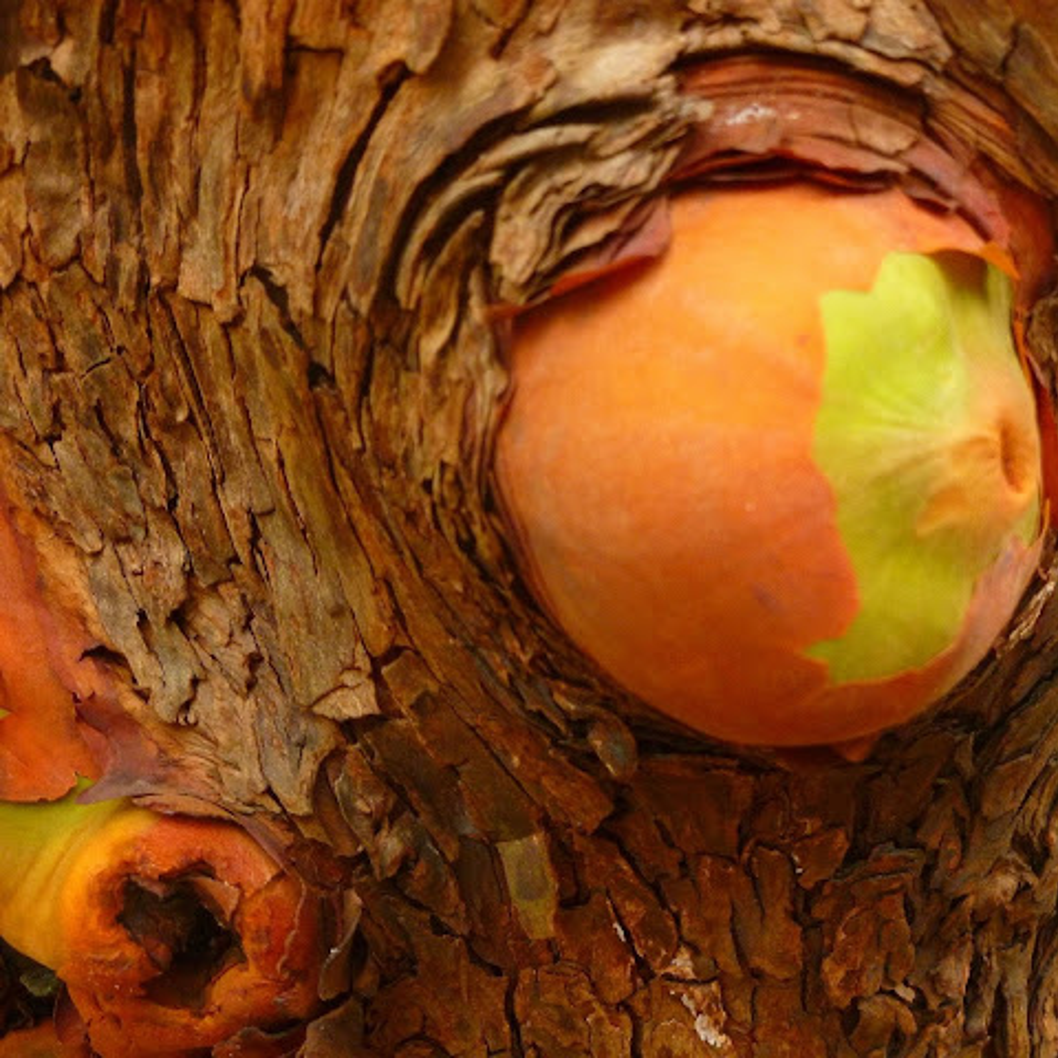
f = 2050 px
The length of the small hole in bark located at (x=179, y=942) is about 0.025 m.
